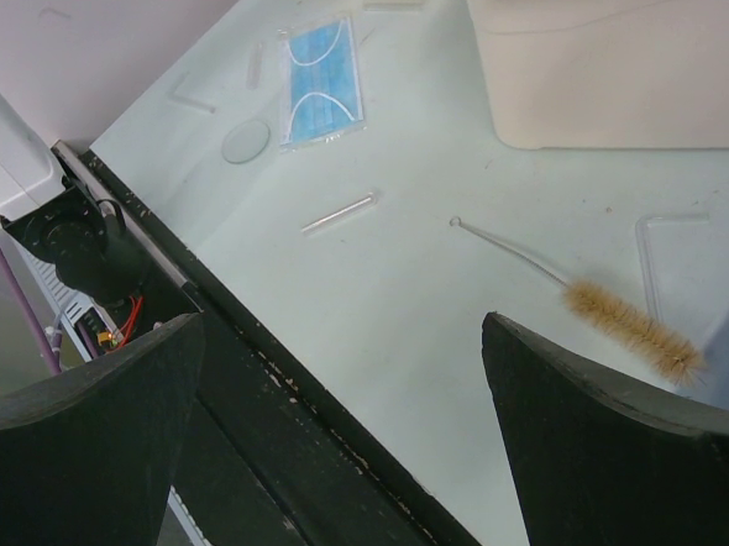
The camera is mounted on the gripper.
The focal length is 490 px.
Of the white tub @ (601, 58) and the pale blue square packet, the fingertips are closer to the white tub.
